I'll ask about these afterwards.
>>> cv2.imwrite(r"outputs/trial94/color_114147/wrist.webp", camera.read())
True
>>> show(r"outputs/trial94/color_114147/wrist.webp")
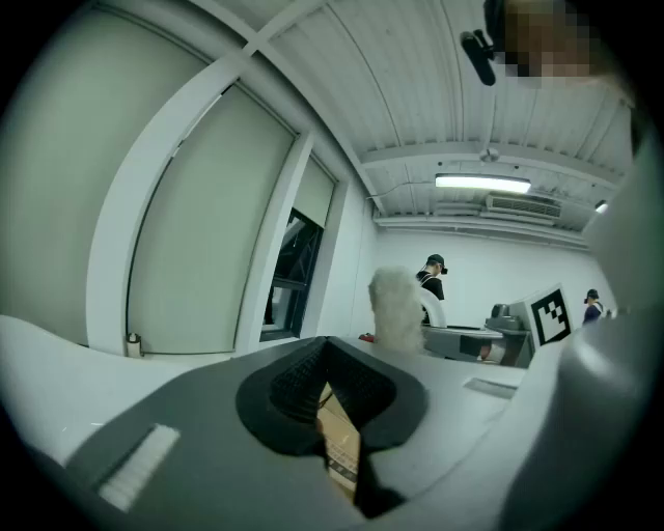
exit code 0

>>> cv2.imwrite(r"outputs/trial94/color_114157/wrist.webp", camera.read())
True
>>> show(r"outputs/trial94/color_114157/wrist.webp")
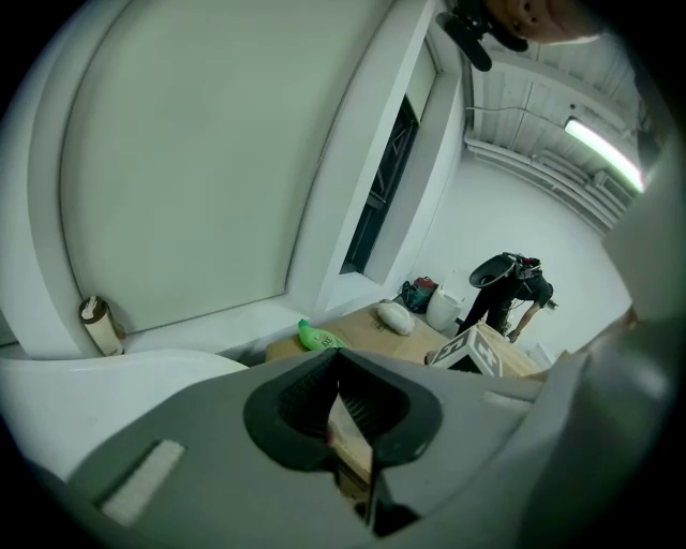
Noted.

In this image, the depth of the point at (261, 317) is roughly 62 centimeters.
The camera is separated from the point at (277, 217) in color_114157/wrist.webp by 55 centimeters.
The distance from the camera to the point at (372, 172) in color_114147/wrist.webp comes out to 216 centimeters.
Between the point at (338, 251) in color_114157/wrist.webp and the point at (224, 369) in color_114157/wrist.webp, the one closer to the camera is the point at (224, 369) in color_114157/wrist.webp.
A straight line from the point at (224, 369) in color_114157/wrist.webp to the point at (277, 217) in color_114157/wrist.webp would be 51 centimeters long.
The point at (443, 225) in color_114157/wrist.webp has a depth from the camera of 225 centimeters.
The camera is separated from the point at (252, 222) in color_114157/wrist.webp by 49 centimeters.
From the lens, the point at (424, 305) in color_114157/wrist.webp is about 226 centimeters away.
